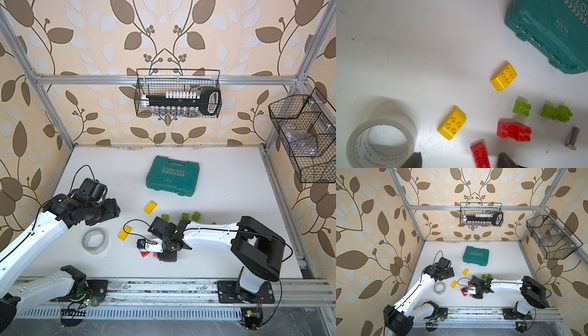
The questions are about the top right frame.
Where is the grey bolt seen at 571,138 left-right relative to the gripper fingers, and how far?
right: 33.9 centimetres
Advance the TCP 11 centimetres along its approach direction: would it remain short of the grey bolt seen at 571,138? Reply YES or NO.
YES
